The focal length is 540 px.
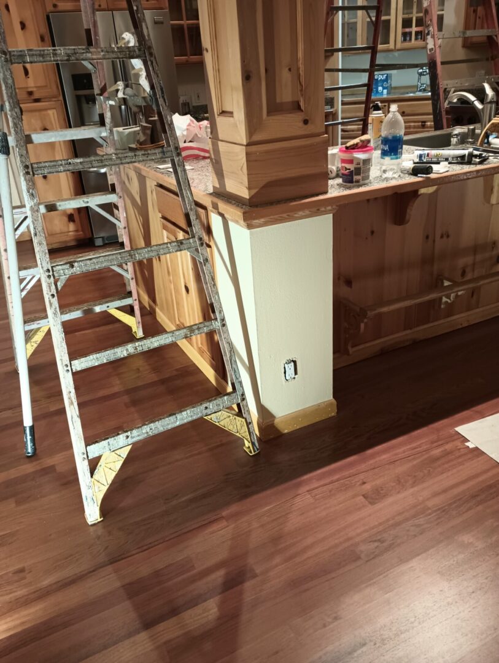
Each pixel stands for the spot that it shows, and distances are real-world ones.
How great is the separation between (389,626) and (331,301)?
1.05m

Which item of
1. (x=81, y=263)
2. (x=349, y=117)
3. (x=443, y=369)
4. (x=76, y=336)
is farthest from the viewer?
(x=349, y=117)

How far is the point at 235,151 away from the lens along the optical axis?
167cm

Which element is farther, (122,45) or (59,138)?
(122,45)

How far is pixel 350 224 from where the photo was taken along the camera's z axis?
7.19 ft

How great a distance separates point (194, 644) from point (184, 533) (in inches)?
14.3

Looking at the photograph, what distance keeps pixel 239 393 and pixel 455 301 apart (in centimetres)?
137

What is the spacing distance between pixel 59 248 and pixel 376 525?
11.9 feet

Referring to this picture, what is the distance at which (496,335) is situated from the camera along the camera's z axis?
2637 mm

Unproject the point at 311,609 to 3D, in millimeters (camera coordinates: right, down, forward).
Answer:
(158, 710, 1388)

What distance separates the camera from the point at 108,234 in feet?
14.7

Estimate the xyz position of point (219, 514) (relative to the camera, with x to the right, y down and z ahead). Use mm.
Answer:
(-95, 577, 1718)

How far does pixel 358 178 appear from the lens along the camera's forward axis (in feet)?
6.20

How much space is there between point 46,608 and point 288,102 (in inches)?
62.4

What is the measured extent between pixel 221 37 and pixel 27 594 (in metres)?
1.66

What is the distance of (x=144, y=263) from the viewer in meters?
3.03

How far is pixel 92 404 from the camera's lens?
92.7 inches

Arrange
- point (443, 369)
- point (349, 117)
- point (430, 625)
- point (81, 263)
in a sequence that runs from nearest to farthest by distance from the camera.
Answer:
1. point (430, 625)
2. point (81, 263)
3. point (443, 369)
4. point (349, 117)

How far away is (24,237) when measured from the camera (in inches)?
184

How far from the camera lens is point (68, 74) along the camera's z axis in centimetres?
391

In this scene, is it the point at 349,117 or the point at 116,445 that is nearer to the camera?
the point at 116,445

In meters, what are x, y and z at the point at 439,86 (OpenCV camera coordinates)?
(1.04, -1.34, 2.98)

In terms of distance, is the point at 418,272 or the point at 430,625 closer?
the point at 430,625
